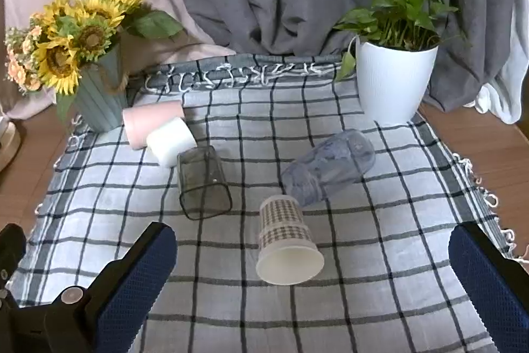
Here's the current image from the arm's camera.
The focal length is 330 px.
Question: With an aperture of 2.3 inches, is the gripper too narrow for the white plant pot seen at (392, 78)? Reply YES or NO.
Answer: YES

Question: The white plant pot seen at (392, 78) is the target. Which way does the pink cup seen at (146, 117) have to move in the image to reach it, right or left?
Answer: right

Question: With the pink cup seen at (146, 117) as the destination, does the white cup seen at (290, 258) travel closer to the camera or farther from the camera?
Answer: farther

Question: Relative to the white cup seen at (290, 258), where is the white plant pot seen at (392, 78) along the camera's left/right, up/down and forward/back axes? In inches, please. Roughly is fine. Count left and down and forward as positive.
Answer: (-6, -8, 7)

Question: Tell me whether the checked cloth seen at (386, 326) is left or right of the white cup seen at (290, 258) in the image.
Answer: right

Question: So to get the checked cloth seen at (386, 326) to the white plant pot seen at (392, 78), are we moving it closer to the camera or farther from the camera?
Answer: farther

